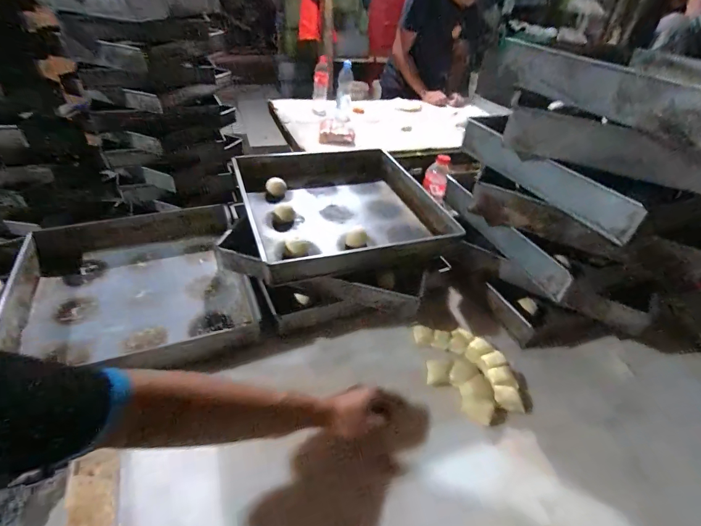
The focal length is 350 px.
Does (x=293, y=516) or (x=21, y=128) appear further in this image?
(x=21, y=128)

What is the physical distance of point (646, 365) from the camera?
2.396 feet

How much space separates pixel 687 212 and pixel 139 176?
5.218ft

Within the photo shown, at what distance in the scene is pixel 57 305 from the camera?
2.367ft

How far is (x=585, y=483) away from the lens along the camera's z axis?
58.0cm

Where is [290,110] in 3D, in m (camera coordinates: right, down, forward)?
(-0.295, -0.755, 1.753)

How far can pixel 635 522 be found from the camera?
542 millimetres

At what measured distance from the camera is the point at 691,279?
0.623m

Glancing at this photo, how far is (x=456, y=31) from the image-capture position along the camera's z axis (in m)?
2.234

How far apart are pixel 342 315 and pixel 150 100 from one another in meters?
1.099

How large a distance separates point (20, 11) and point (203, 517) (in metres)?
1.462

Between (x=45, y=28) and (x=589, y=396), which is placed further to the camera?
(x=45, y=28)

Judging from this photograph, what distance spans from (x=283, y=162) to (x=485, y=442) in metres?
0.777

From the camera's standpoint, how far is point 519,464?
55.5 cm

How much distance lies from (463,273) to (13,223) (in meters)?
1.673

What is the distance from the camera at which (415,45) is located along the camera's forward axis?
7.415ft

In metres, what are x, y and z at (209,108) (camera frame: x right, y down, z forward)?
(-0.538, -0.588, 1.348)

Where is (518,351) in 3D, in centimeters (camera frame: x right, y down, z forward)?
(35.3, 18.6, 74.2)

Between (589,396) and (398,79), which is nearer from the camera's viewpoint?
(589,396)

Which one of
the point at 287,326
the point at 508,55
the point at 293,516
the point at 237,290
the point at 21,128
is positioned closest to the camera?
the point at 293,516

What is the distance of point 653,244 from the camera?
624 millimetres

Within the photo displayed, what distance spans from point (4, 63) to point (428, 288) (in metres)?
1.490

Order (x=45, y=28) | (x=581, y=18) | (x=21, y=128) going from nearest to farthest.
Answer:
(x=45, y=28) < (x=21, y=128) < (x=581, y=18)
